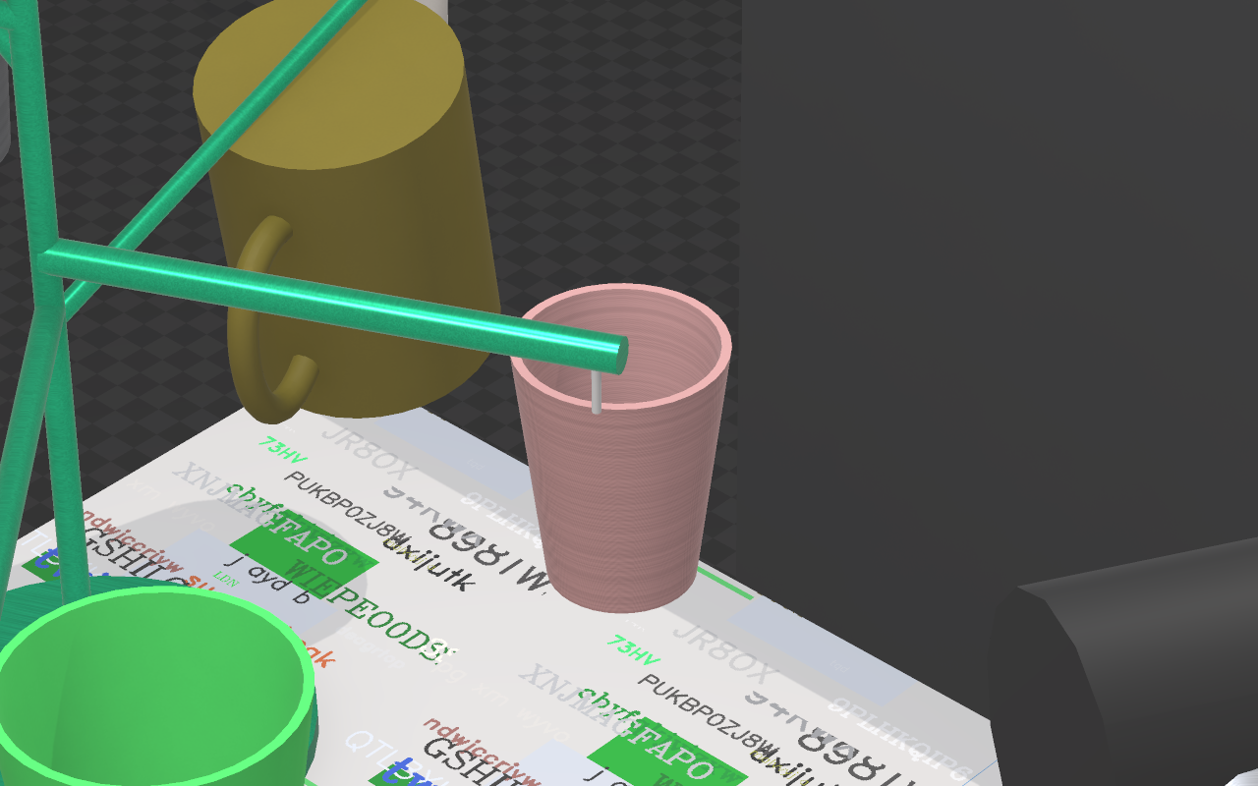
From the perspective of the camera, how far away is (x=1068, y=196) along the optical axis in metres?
1.72

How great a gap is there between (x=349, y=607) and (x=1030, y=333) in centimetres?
33.8

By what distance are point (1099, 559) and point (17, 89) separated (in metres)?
0.59

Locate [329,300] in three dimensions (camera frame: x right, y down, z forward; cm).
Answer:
(-8.7, -2.7, 135.7)

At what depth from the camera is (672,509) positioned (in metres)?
1.39

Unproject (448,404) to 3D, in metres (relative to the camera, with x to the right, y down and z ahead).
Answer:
(-0.111, 0.007, 2.861)

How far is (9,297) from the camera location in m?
2.96

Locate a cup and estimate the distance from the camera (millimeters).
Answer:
[625,457], 1364 millimeters

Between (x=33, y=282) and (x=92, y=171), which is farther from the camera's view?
(x=92, y=171)

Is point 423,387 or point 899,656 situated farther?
point 899,656

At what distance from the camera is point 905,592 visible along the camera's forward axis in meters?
1.89

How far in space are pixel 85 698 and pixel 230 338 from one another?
0.567ft

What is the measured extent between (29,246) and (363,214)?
0.377 ft

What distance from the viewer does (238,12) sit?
127.85 inches

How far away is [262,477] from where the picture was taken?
1.61 m

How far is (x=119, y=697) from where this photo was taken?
131.5 centimetres

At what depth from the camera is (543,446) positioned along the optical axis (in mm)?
1376

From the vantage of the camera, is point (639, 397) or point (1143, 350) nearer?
point (639, 397)
